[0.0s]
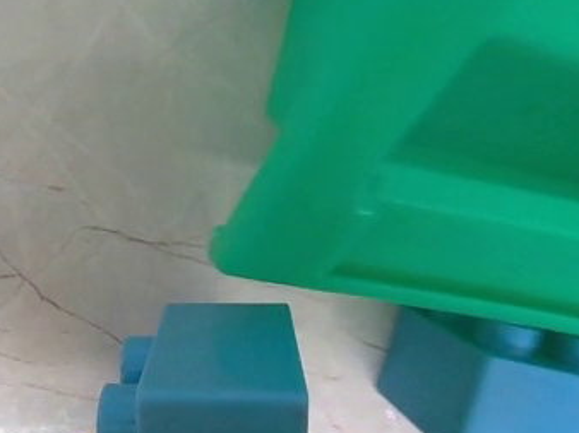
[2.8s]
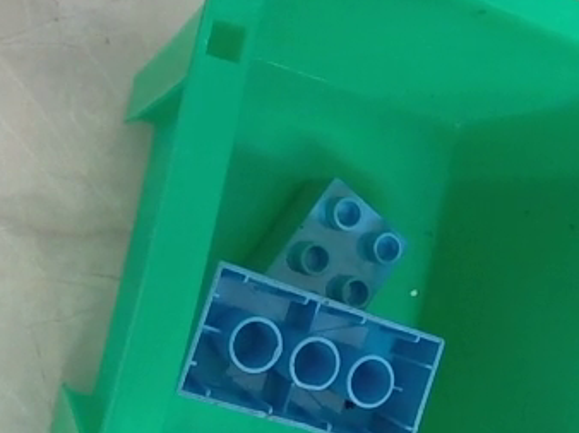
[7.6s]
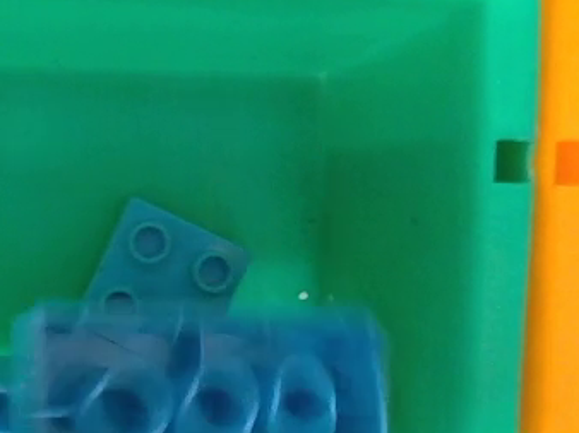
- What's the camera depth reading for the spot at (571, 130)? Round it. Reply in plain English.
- 11 cm from the camera.
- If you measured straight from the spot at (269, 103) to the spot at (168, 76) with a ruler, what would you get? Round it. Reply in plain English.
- It's about 3 cm.
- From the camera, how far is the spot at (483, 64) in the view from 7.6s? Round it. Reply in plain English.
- The depth is 11 cm.
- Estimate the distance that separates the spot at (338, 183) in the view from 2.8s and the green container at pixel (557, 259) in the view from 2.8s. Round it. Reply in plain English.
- About 6 cm apart.
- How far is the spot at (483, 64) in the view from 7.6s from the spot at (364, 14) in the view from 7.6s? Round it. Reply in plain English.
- About 2 cm apart.
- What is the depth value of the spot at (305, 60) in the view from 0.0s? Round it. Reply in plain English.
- About 12 cm.
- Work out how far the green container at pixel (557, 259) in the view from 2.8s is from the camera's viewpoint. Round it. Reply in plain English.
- The depth is 18 cm.
